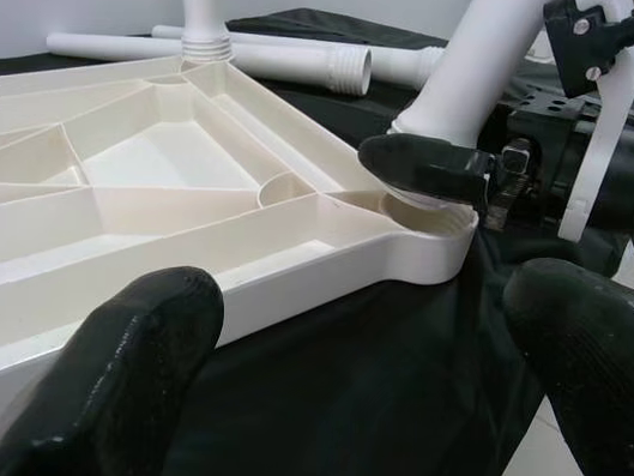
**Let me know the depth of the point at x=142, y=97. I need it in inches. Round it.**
14

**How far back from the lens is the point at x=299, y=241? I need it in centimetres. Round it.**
26

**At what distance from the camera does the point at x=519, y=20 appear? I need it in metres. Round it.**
0.20

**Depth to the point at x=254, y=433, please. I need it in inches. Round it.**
7

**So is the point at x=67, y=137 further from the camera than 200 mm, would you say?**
yes

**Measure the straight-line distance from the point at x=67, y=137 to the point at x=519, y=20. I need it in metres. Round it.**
0.26

